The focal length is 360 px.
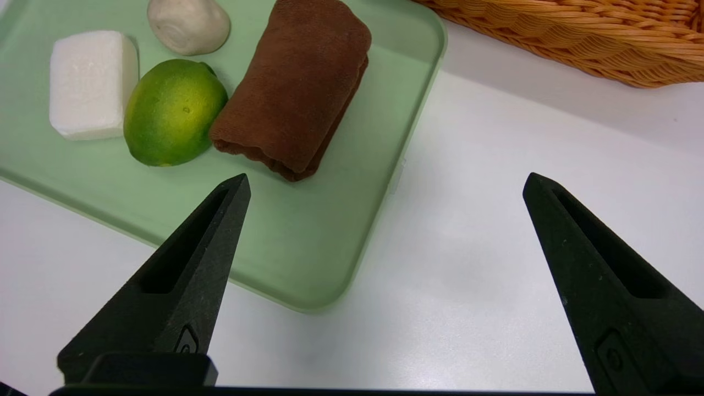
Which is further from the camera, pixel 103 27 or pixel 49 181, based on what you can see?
pixel 103 27

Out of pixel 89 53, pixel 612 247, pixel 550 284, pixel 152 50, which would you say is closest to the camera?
pixel 612 247

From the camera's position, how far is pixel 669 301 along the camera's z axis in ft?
0.230

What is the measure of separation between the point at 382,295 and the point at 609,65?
0.818 ft

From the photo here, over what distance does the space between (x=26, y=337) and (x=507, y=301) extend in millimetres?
377

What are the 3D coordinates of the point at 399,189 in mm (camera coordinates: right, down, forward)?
(35, -9, 288)

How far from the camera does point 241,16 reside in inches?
12.63

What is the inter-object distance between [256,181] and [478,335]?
0.210 m

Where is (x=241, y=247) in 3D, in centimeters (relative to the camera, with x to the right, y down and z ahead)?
(-9.0, 3.7, 28.4)

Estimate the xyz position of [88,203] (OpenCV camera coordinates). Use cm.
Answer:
(-22.3, 0.3, 29.6)

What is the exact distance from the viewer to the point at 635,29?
0.208 meters

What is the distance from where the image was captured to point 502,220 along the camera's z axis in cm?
28.0

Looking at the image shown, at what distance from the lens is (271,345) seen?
271mm

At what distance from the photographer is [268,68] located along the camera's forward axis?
0.826ft

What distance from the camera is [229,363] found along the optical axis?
0.270 metres

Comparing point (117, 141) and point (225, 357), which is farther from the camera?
point (117, 141)

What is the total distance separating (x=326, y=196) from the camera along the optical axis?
288mm

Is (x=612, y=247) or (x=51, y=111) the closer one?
(x=612, y=247)

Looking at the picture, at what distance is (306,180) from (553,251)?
8.53 inches

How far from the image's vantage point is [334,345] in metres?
0.269

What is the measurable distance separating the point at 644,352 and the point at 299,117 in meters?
0.219

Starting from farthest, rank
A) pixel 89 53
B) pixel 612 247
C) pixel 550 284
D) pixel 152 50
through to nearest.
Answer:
pixel 152 50
pixel 89 53
pixel 550 284
pixel 612 247

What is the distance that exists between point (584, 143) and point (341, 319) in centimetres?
24.1
